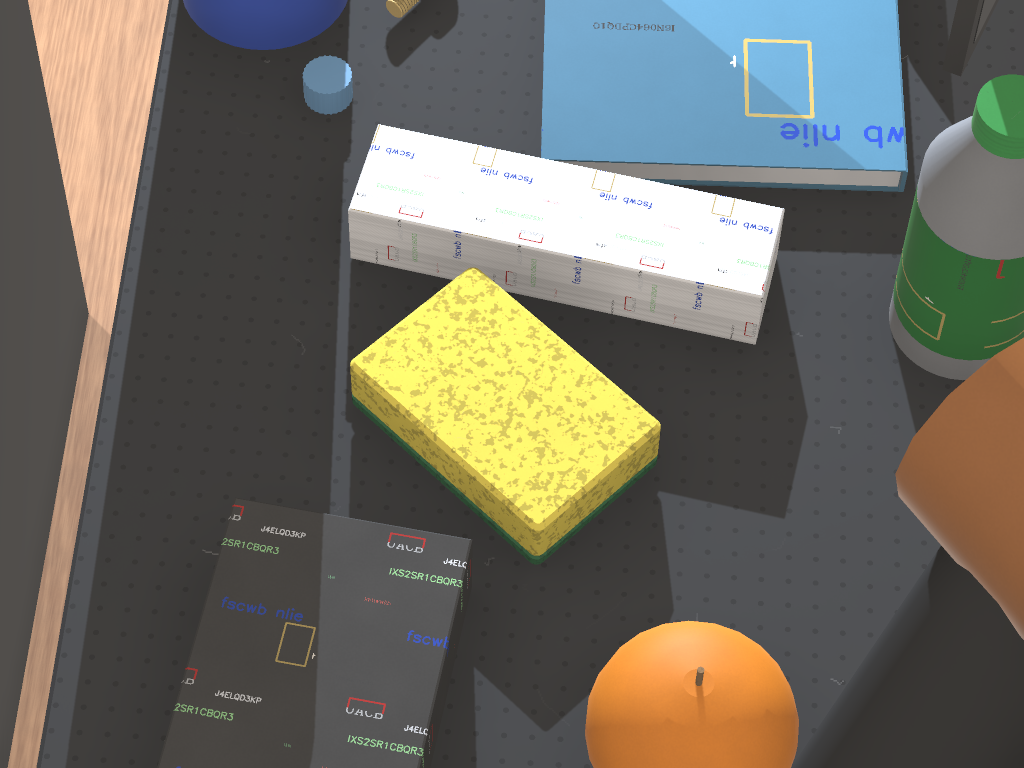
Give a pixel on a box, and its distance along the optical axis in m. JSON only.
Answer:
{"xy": [566, 233], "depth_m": 1.150}

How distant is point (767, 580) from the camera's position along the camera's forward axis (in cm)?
110.5

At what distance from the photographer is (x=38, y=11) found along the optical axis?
2.355 m

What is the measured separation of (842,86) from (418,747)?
372 mm

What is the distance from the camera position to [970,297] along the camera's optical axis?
1108 millimetres

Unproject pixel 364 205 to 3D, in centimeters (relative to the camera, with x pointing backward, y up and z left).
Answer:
(-115.6, 7.3, 6.0)

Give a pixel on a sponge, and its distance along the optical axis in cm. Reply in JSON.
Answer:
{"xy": [505, 414], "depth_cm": 110.9}

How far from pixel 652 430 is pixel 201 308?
200 millimetres

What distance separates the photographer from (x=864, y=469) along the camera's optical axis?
113.3 centimetres

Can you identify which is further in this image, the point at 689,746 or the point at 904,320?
the point at 904,320

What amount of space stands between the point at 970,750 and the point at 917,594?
0.043 meters

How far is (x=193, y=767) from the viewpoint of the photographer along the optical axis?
1015mm

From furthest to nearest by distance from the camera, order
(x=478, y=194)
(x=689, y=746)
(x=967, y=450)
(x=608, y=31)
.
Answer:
(x=608, y=31) → (x=478, y=194) → (x=689, y=746) → (x=967, y=450)

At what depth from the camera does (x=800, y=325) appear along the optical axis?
1170 mm

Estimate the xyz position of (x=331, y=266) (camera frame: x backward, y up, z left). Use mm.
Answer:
(-1182, 49, 76)

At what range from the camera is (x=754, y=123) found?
1.208m

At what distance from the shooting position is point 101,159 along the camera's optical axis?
7.456ft

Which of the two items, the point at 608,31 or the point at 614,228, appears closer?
the point at 614,228

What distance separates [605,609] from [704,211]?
175mm
